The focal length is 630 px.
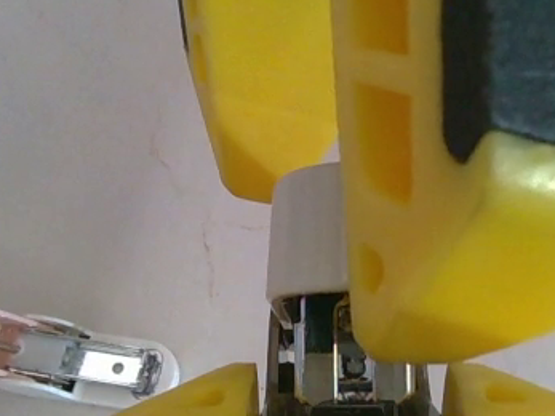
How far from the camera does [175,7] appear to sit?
36.3 cm

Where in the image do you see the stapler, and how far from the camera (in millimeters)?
[13,346], 254 millimeters

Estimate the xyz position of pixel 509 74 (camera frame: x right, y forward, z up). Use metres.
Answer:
(0.014, 0.037, 0.008)

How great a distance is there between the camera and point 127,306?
0.28 meters

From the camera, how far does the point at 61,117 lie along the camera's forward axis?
1.086 ft

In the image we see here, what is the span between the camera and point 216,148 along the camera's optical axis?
126mm

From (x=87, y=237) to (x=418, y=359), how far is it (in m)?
0.25

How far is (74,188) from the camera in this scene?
312 mm

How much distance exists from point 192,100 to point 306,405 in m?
0.27

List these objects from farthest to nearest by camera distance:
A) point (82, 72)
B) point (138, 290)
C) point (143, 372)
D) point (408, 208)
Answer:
point (82, 72) > point (138, 290) > point (143, 372) > point (408, 208)

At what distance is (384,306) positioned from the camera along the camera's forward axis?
0.201 ft

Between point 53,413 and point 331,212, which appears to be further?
point 53,413

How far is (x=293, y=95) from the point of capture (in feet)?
0.41

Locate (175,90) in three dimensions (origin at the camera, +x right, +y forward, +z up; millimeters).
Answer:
(-53, 336, 62)

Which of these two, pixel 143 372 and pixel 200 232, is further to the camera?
pixel 200 232

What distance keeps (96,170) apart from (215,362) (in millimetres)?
113

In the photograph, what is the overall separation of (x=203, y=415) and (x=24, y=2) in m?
0.35

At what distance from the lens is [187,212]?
30.4cm
